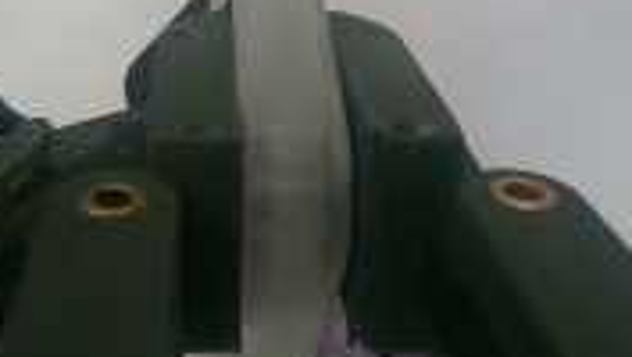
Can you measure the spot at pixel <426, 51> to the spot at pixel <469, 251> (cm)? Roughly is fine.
approximately 16 centimeters
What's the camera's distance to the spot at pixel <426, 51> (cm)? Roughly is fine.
approximately 23 centimeters
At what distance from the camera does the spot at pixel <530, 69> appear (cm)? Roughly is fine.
approximately 21 centimeters
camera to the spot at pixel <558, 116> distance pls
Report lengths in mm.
approximately 205 millimeters
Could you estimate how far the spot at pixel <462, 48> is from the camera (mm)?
approximately 223 millimeters
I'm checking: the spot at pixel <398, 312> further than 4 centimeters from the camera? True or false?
true
